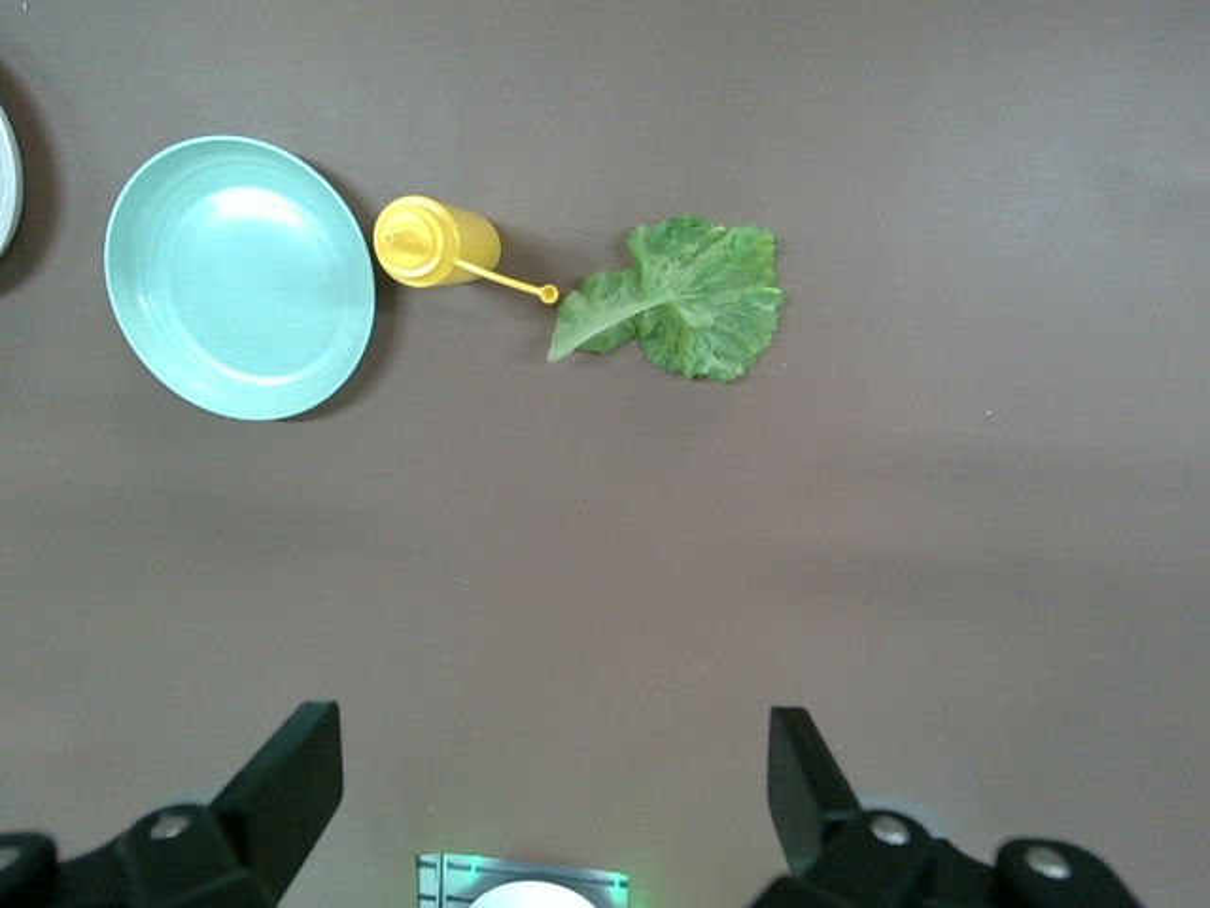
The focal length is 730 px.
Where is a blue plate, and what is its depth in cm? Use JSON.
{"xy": [237, 256], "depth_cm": 53.5}
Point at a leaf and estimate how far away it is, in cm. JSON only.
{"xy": [700, 297], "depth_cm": 51.6}
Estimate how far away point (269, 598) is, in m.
0.62
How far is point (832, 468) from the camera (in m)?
0.56
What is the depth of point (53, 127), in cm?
52.5
